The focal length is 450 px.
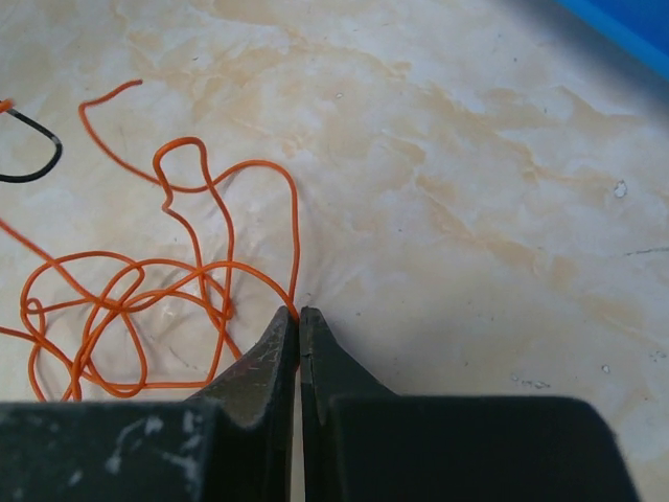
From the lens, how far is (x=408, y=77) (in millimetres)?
173

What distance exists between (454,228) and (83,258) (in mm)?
142

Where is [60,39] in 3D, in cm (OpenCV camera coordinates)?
(-13.1, -10.1, 20.8)

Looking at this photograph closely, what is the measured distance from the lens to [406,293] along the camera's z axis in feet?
0.497

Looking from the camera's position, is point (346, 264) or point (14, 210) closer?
point (346, 264)

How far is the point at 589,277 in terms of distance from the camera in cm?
14.4

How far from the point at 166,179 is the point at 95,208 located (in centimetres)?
3.2

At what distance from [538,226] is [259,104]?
113mm

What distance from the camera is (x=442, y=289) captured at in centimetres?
15.0

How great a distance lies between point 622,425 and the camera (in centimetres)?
13.2

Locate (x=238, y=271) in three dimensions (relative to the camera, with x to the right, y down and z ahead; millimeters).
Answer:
(-35, 7, 163)

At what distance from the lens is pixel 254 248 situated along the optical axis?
16.4 cm

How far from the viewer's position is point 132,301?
166 millimetres

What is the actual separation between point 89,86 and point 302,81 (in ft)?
0.326

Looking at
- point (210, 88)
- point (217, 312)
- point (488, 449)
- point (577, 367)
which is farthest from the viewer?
point (210, 88)

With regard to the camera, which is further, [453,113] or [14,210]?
[14,210]

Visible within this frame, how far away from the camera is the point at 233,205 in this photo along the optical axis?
17.0cm
